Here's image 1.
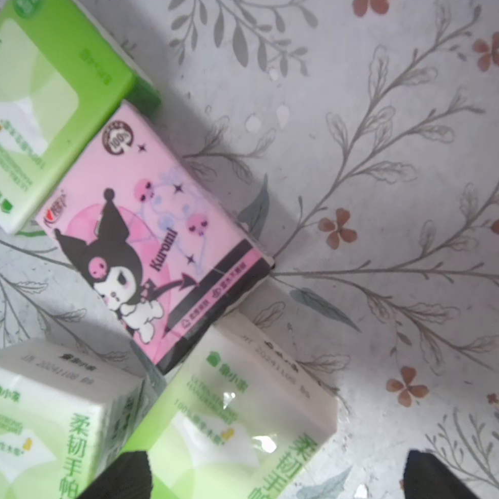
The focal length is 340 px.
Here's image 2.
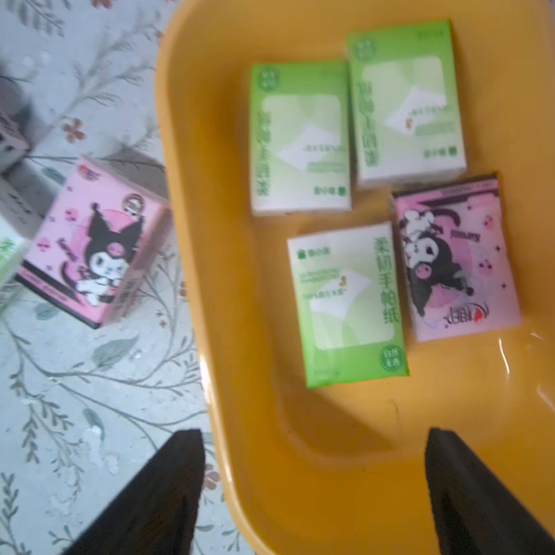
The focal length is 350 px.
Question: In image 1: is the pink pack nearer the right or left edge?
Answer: left

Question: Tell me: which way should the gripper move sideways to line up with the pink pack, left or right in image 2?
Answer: right

